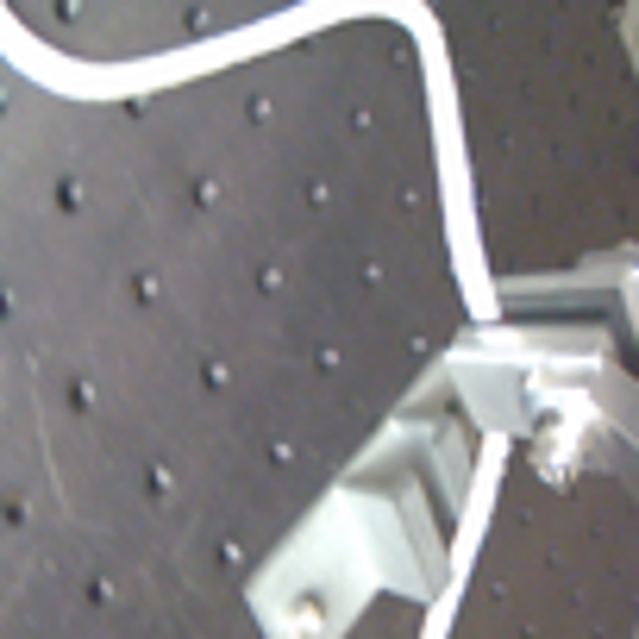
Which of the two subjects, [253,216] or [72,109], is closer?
[72,109]

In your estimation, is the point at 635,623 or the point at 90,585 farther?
the point at 635,623

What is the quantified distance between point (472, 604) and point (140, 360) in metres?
0.131

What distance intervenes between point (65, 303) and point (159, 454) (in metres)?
0.035

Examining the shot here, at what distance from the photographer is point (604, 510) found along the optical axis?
0.268 m

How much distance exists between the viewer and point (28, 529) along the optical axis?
14.0 cm

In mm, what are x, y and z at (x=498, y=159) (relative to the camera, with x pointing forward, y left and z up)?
(234, -65, 44)

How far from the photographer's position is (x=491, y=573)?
0.223 metres

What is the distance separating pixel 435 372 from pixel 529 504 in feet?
0.204

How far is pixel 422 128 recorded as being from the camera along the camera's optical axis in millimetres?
214

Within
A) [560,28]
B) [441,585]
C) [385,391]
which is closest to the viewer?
[441,585]

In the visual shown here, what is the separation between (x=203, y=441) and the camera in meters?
0.164

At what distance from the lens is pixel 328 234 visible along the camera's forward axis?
0.190 m

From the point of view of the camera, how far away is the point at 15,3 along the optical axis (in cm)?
14.9

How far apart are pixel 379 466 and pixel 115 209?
0.300 feet

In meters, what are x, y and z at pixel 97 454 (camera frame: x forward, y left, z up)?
(0.149, 0.052, -0.023)

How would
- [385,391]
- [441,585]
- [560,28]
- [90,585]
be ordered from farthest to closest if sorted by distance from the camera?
[560,28] → [385,391] → [441,585] → [90,585]

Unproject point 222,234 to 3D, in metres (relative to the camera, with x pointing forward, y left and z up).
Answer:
(0.171, 0.025, 0.016)

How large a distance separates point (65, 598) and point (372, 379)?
98 mm

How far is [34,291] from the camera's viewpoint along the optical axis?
14.4cm

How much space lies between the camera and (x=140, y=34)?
0.168 metres

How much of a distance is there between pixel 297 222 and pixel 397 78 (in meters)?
0.055
